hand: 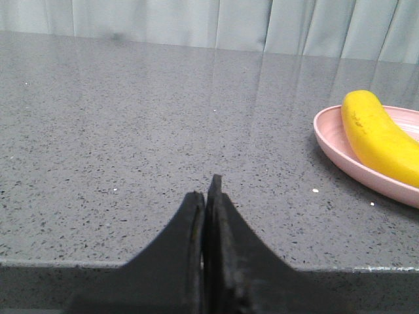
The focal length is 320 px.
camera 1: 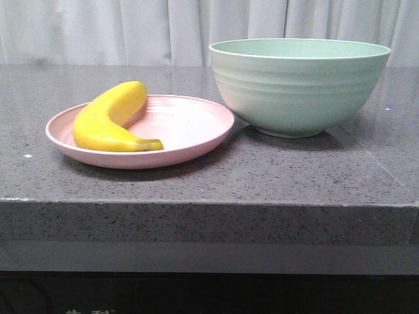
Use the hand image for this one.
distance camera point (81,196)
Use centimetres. About 24 cm
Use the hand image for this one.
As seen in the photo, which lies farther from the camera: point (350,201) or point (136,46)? Point (136,46)
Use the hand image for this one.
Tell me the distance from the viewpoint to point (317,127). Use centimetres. About 31 cm
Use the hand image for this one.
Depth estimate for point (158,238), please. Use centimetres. About 8 cm
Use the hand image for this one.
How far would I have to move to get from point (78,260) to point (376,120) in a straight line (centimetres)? About 27 cm
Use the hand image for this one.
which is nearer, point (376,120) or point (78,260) Point (78,260)
